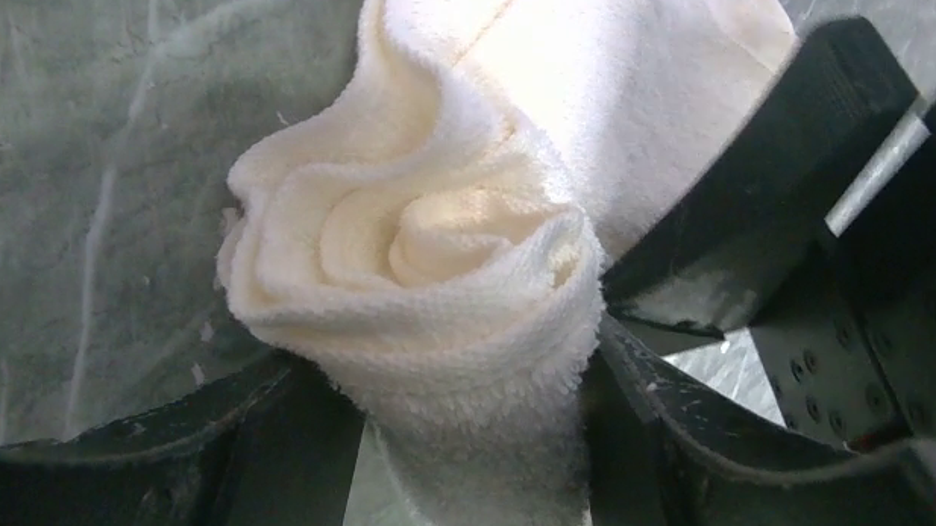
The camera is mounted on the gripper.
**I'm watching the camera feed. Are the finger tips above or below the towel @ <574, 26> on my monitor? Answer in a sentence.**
In the image, the finger tips are below the towel @ <574, 26>.

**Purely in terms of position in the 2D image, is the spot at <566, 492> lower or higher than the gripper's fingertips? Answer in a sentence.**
In the 2D image, the spot at <566, 492> appears lower than the gripper's fingertips.

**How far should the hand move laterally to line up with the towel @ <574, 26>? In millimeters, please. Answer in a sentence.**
The side offset from the fingertips to the towel @ <574, 26> works out to 25 mm to the right.

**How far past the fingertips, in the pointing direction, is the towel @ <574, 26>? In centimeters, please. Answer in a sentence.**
The towel @ <574, 26> lies ahead of the gripper tips, along the gripper axis, by 6.3 cm.

